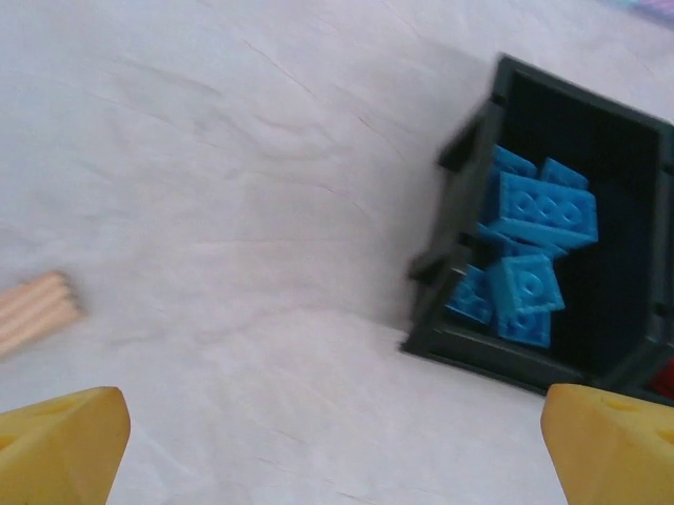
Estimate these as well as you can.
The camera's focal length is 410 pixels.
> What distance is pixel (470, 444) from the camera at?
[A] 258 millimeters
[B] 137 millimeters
[A] 258 millimeters
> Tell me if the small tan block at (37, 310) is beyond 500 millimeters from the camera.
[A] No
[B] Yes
[A] No
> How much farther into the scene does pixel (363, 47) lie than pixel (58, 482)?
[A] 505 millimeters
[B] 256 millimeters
[B] 256 millimeters
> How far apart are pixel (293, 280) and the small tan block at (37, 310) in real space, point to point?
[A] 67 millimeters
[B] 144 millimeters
[B] 144 millimeters
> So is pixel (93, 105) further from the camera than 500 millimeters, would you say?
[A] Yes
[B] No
[B] No
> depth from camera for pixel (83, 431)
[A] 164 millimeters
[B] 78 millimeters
[B] 78 millimeters
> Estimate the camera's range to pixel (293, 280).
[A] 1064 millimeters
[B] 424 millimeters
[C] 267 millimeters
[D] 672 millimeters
[C] 267 millimeters
